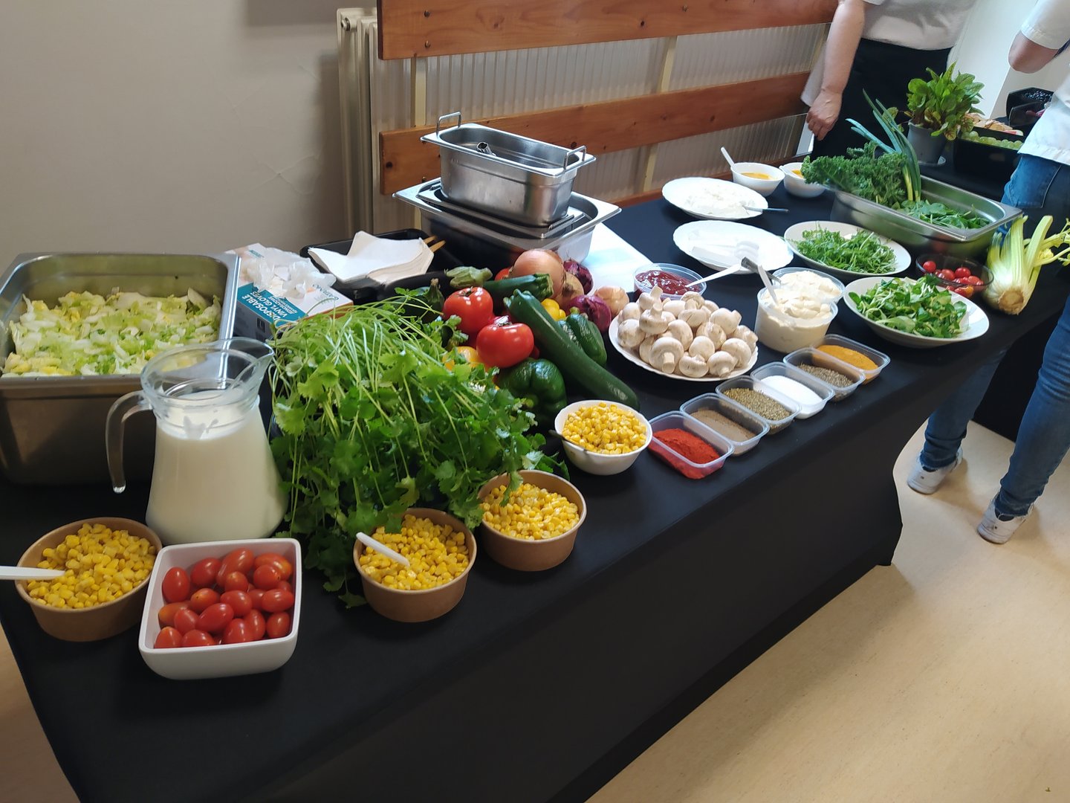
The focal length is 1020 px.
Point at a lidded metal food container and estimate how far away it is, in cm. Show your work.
Location: (506, 172)
Edges: (420, 137), (571, 191)
Size in pixels = √((571 - 420)² + (191 - 137)²) = 160 px
Physical size ≈ 27.9 cm
Distance from the camera = focal length × physical size / size in pixels = 1020 × 27.9 / 160 = 177.9 cm
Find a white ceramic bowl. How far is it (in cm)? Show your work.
Location: (216, 654)
Edges: (146, 661), (299, 566)
Size in pixels = √((299 - 146)² + (661 - 566)²) = 180 px
Physical size ≈ 18.9 cm
Distance from the camera = focal length × physical size / size in pixels = 1020 × 18.9 / 180 = 107.1 cm
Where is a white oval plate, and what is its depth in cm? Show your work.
Location: (673, 376)
Edges: (609, 340), (741, 376)
Size in pixels = √((741 - 609)² + (376 - 340)²) = 137 px
Physical size ≈ 21.7 cm
Distance from the camera = focal length × physical size / size in pixels = 1020 × 21.7 / 137 = 161.6 cm
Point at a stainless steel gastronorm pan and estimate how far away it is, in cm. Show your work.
Location: (923, 230)
Edges: (833, 215), (1021, 213)
Size in pixels = √((1021 - 833)² + (215 - 213)²) = 188 px
Physical size ≈ 39.7 cm
Distance from the camera = focal length × physical size / size in pixels = 1020 × 39.7 / 188 = 215.4 cm
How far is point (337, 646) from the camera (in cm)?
115.5
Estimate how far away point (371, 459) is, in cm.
121.1
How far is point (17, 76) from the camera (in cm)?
224.1
